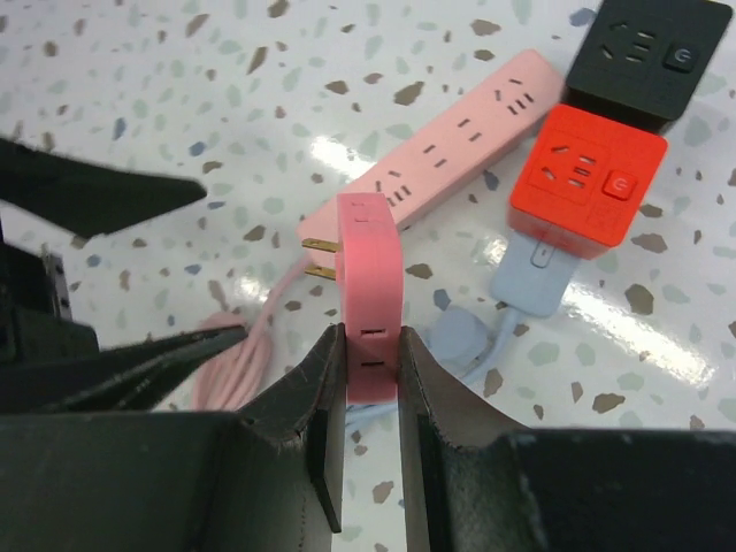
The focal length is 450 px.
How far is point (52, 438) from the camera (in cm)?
3.4
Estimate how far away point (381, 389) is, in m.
0.14
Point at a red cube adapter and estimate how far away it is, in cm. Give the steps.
Position in the image: (591, 167)
Endpoints: (530, 156), (637, 206)
Size in the image = sqrt((637 - 530)^2 + (206 - 156)^2) = 118 px
Physical size: about 5.7 cm
Depth = focal length * physical size / size in the image = 450 * 5.7 / 118 = 21.7 cm
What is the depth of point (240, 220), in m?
0.38
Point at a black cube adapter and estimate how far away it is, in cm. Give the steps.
Position in the image: (637, 69)
Endpoints: (591, 27), (700, 80)
Size in the image = sqrt((700 - 591)^2 + (80 - 27)^2) = 121 px
Physical size: about 5.8 cm
Depth = focal length * physical size / size in the image = 450 * 5.8 / 121 = 21.6 cm
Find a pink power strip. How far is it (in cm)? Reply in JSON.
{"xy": [449, 154], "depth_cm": 29.9}
